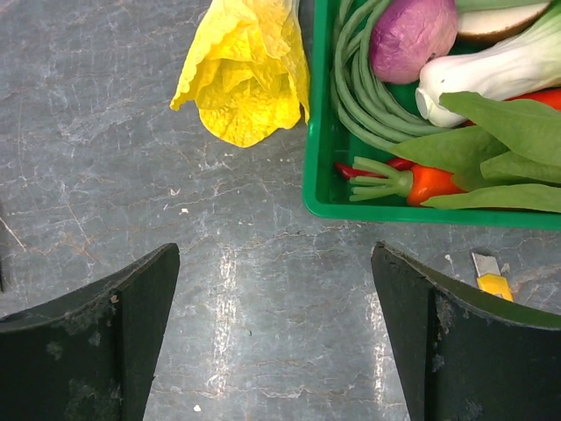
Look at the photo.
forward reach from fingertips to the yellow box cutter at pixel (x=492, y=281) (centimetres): 5.8
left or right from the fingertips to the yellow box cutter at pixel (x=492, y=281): right
